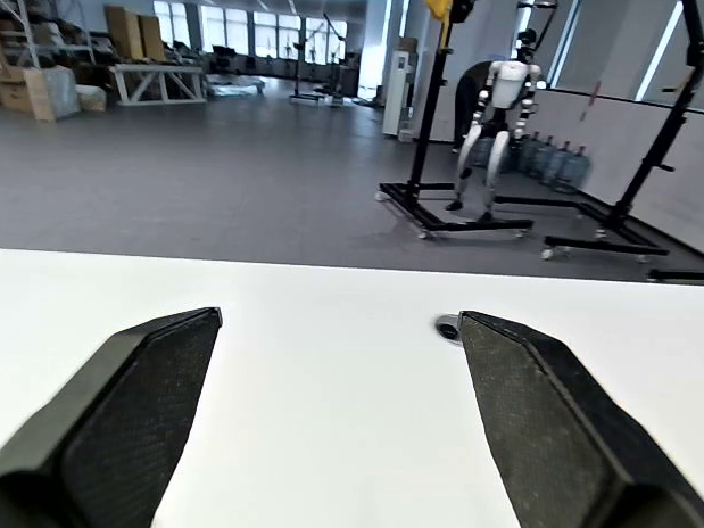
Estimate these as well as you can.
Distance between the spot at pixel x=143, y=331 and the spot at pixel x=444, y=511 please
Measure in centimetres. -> 23.6 centimetres
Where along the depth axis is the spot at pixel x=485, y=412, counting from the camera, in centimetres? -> 8.2 centimetres
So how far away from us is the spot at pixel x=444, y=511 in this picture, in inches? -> 8.6 inches
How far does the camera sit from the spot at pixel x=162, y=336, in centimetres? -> 7.2 centimetres
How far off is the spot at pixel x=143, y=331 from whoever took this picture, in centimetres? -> 7.1 centimetres
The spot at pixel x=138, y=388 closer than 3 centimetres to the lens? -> no
